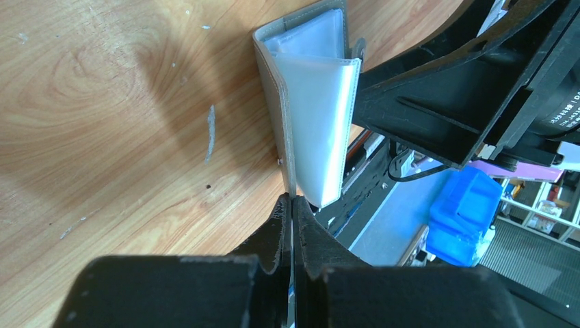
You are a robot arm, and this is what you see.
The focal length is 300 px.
hand lined up w/ the card holder near (308, 75) to within 1.8 cm? nope
How far must the end effector move forward until its tips are level with the card holder near (308, 75)? Tell me briefly. 4.9 cm or so.
